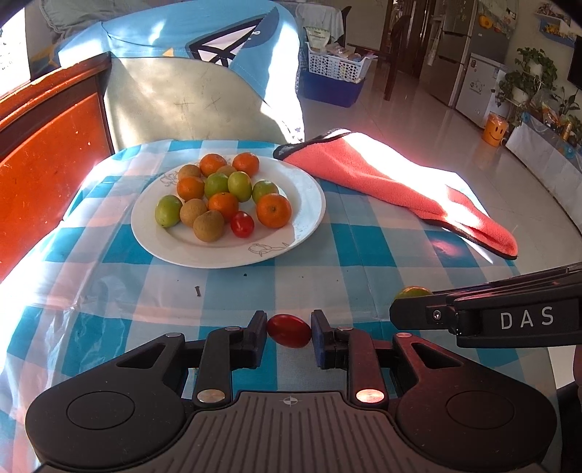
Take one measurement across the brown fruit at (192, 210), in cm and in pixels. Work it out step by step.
Physical span ≈ 2.8 cm
Edges: (182, 222), (202, 200)
Span in the image = √((202 − 182)² + (222 − 200)²) = 30 px
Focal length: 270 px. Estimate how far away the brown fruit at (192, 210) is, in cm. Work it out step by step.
Distance = focal length × physical span ÷ span in the image = 270 × 2.8 ÷ 30 = 25.2 cm
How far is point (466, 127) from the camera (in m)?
1.914
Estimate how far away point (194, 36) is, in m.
0.270
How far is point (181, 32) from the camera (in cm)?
26.2
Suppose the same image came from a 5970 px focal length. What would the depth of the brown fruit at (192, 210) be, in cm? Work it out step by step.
Distance = focal length × physical span ÷ span in the image = 5970 × 2.8 ÷ 30 = 557.2 cm
